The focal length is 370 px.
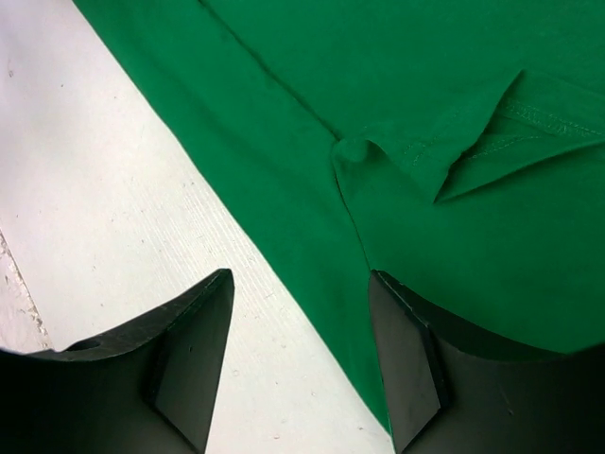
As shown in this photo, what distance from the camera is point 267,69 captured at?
23.3cm

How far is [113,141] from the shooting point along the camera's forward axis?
0.307 meters

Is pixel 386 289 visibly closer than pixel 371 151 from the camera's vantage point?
Yes

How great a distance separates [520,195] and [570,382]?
6.29 inches

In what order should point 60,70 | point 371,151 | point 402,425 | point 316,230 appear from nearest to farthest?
1. point 402,425
2. point 371,151
3. point 316,230
4. point 60,70

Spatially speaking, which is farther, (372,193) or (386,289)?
(372,193)

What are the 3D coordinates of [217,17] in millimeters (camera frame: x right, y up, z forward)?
(-54, 138, 244)

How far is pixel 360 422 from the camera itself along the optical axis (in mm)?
233

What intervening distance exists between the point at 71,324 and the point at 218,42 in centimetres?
30.6

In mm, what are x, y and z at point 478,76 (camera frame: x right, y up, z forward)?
(88, 73, 181)

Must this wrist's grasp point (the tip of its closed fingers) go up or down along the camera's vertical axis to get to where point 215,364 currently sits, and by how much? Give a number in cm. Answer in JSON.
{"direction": "down", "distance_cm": 2.4}

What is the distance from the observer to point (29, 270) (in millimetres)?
391

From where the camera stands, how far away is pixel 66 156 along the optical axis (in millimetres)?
338

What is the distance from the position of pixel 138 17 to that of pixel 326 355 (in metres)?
0.278

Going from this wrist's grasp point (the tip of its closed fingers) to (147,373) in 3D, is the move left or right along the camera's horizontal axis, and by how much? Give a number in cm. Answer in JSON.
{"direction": "left", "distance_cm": 2.9}

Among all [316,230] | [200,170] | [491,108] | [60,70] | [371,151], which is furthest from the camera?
[60,70]

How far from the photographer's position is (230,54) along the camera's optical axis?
0.241 m

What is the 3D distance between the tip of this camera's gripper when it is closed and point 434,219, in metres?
0.090

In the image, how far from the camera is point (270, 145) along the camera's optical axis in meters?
0.236

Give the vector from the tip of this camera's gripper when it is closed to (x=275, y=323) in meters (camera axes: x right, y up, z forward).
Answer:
(-0.016, -0.046, 0.106)

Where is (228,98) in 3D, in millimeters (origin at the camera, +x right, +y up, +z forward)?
(-47, 84, 246)

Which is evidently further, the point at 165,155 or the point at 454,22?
the point at 165,155

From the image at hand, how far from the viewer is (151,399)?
0.071 metres

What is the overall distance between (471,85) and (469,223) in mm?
69

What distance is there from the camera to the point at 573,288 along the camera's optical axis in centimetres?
17.1

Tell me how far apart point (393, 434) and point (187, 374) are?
0.063 metres

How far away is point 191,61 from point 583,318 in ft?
0.897
